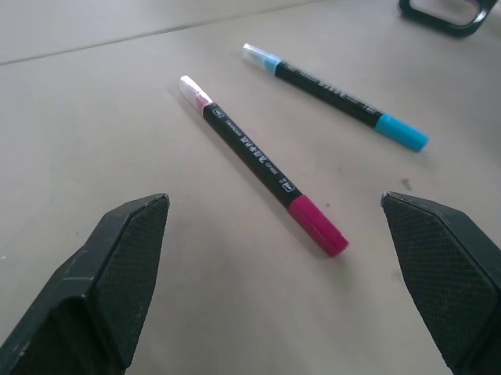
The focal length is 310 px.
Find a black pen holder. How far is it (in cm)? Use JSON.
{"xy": [438, 14], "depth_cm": 30.6}
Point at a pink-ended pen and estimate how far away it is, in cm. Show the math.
Position in the image: (262, 166)
Endpoints: (253, 172), (268, 158)
Size in pixels = sqrt((268 - 253)**2 + (172 - 158)**2) = 21 px
Physical size ~ 1.0 cm
Depth = focal length * physical size / size in pixels = 310 * 1.0 / 21 = 14.8 cm
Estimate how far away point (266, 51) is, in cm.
23.8
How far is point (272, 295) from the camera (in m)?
0.12
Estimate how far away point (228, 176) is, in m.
0.16
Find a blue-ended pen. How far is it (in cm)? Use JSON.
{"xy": [337, 97], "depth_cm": 20.3}
